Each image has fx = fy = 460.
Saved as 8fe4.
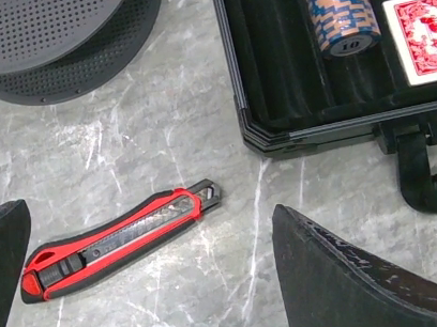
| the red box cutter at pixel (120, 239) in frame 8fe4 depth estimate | 32.2 centimetres |
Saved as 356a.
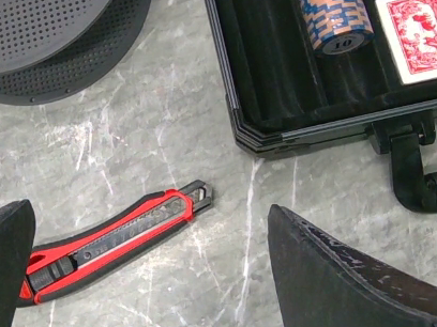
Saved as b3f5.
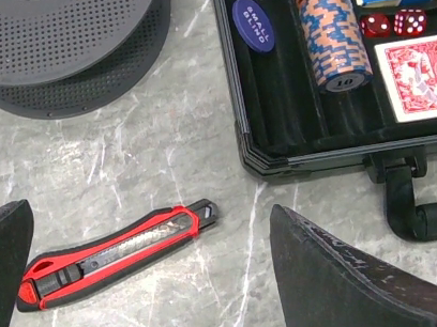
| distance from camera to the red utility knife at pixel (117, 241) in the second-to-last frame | 31.8 centimetres |
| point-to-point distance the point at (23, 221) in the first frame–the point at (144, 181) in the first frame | 20.5 centimetres |
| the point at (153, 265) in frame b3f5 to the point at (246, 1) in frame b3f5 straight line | 21.8 centimetres |
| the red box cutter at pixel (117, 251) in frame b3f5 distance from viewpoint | 33.2 centimetres |
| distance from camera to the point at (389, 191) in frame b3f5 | 32.8 centimetres |
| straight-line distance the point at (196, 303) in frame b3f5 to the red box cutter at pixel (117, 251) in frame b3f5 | 6.9 centimetres |
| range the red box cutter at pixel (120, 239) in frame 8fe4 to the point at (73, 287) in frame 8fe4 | 4.9 centimetres |
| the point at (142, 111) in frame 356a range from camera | 35.1 centimetres |
